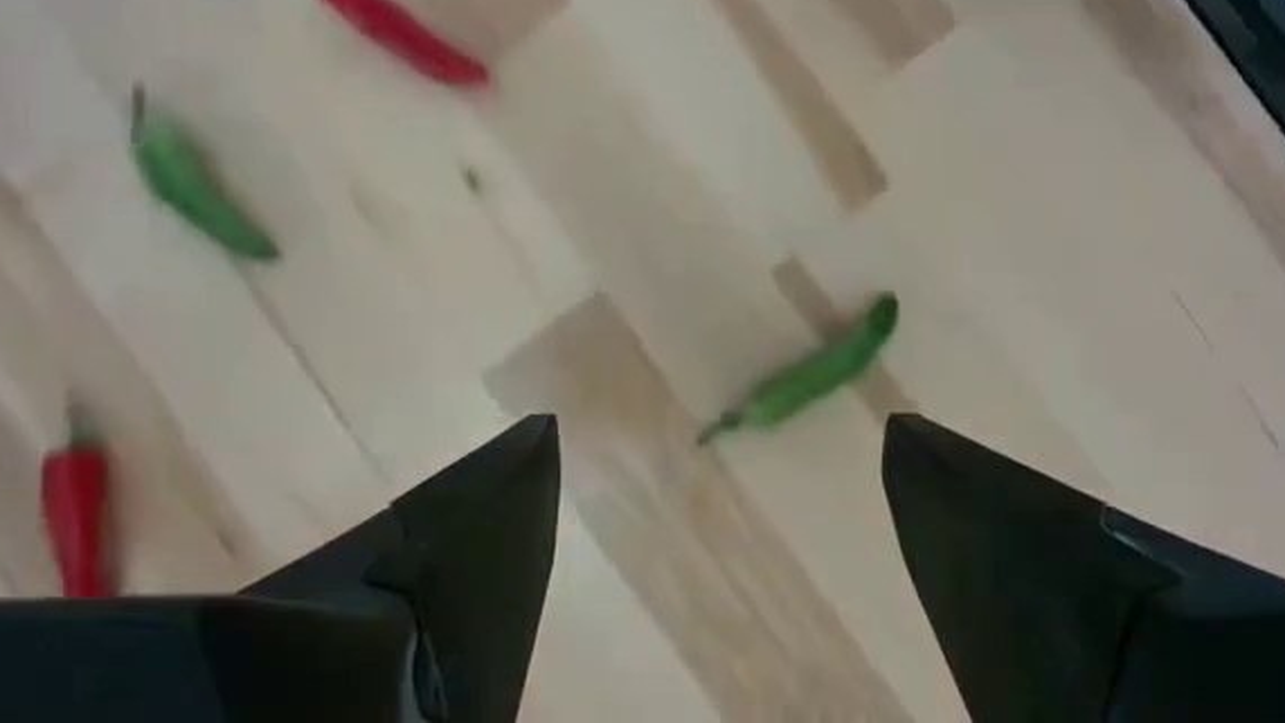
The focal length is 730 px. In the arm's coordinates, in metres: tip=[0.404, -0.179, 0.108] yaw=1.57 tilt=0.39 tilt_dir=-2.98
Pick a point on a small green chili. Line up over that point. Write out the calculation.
Small green chili: at (804, 372)
Going straight down, the gripper lands at: (715, 402)
Gap right in the image: about 0.025 m
Gap up in the image: about 0.009 m
Image right, in the arm's axes = (cos(yaw), sin(yaw)) = (cos(1.57), sin(1.57)) = (0.001, 1.000)
Image up, in the arm's axes = (-sin(yaw), cos(yaw)) = (-1.000, 0.001)
Move = gap right * image right + gap up * image up = 0.025 * (0.001, 1.000) + 0.009 * (-1.000, 0.001) = (-0.009, 0.025) m
New position = tip + move = (0.404, -0.179) + (-0.009, 0.025) = (0.395, -0.154) m
Distance to move = sqrt((-0.009)^2 + 0.025^2) = 0.027 m
Already lined up (within 0.02 m)? 0.027 >= 0.02, so no
